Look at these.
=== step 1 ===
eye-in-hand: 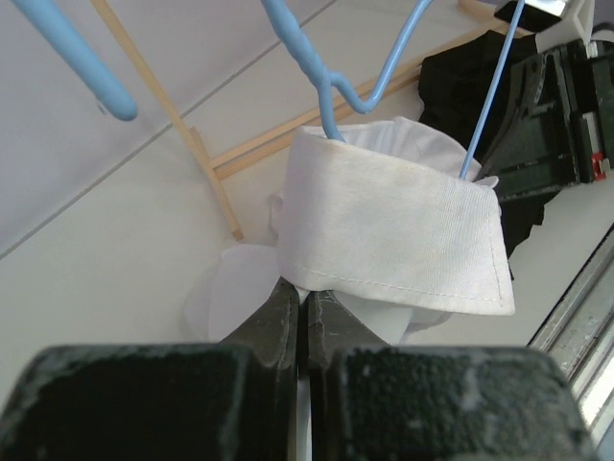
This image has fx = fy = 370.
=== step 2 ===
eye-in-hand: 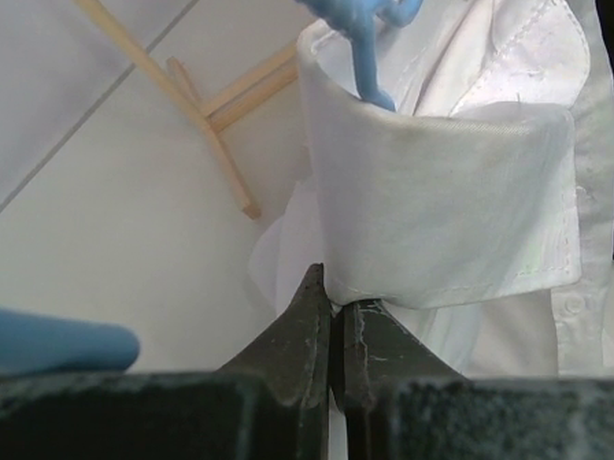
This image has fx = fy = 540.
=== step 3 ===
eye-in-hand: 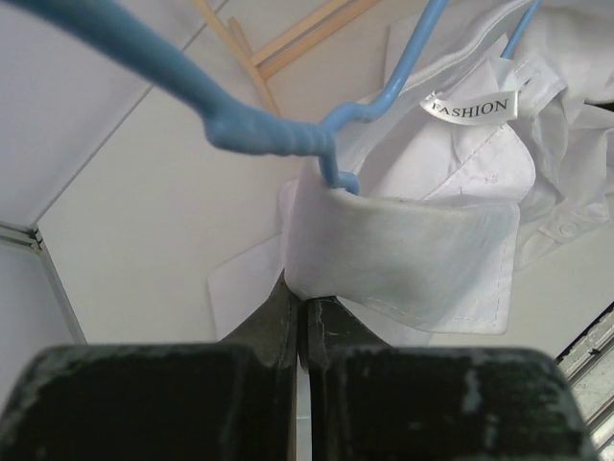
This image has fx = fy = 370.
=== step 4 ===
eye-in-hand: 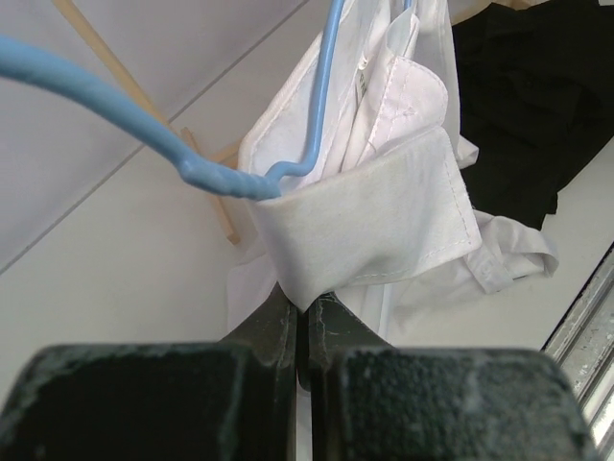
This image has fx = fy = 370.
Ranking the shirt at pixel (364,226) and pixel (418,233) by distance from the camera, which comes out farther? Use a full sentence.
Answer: In terms of distance to the camera, between the shirt at pixel (364,226) and pixel (418,233) the larger belongs to pixel (418,233).
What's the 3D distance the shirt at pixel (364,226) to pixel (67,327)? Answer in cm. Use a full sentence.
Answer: The Euclidean distance from the shirt at pixel (364,226) to pixel (67,327) measures 60.5 cm.
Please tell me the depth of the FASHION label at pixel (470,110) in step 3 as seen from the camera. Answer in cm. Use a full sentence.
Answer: From where the picture was taken, the FASHION label at pixel (470,110) in step 3 is about 14.5 cm away.
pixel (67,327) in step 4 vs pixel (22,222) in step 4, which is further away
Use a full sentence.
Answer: Of the pair pixel (67,327) in step 4 and pixel (22,222) in step 4, the one farther out is pixel (22,222) in step 4.
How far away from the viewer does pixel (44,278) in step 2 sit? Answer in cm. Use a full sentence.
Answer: Looking through the camera, pixel (44,278) in step 2 is about 64.7 cm away.
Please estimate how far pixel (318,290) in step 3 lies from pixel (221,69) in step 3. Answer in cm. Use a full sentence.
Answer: Pixel (221,69) in step 3 lies at a distance from pixel (318,290) in step 3 of about 59.1 cm.
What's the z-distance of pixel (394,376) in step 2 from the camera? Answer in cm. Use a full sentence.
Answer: Looking through the camera, pixel (394,376) in step 2 is about 7.5 cm away.
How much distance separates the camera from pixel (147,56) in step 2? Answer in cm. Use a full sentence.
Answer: From where the picture was taken, pixel (147,56) in step 2 is about 52.0 cm away.
